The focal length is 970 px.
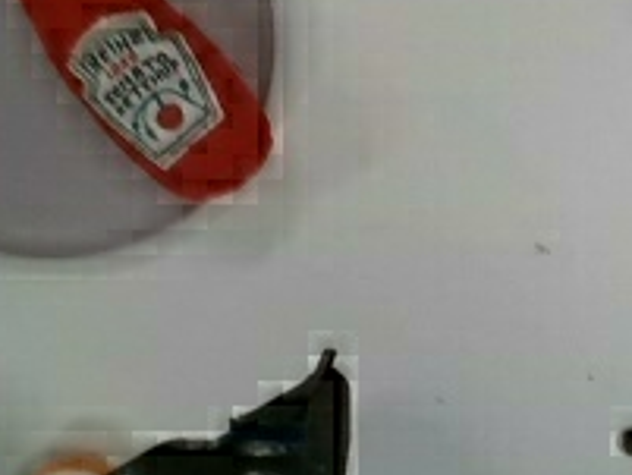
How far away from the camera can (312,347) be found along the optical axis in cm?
47.7

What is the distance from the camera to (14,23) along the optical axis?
46.2 cm

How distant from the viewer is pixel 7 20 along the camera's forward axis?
0.462m

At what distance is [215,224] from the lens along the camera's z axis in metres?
0.476
